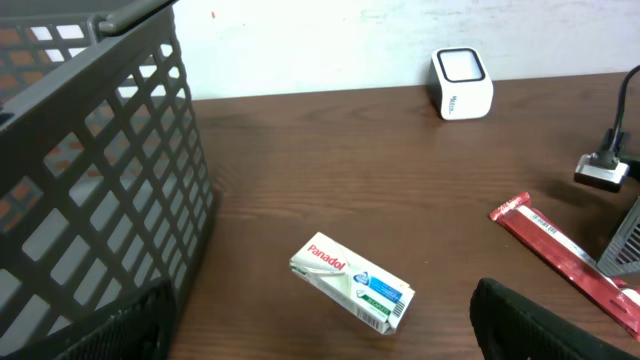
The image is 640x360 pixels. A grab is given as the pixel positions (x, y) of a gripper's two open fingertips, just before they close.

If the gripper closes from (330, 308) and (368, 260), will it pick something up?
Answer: Yes

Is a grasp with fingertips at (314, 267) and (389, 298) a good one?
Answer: No

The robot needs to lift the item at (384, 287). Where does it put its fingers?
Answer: [[313, 300], [384, 265]]

